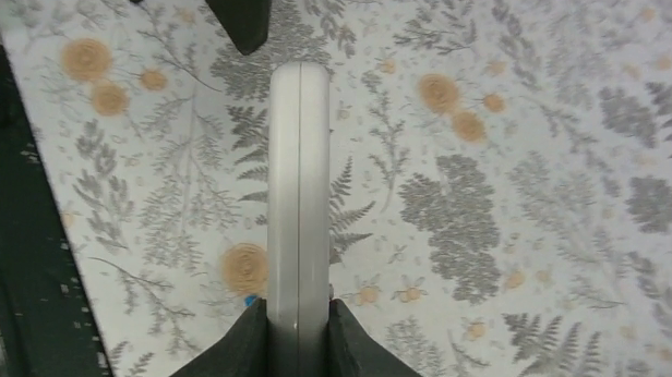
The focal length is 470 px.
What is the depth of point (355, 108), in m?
0.410
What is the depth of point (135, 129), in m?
0.374
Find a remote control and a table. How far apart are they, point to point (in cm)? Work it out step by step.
Remote control: pixel (298, 169), depth ~ 12.5 cm
Table: pixel (543, 147), depth ~ 43.4 cm
Offset in the image plane ~ 23.7 cm
Depth offset = 43.4 - 12.5 = 30.9 cm
Straight-line distance = sqrt(offset in the image plane**2 + depth offset**2) = sqrt(23.7**2 + 30.9**2) = 38.9 cm
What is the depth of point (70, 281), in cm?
34.0
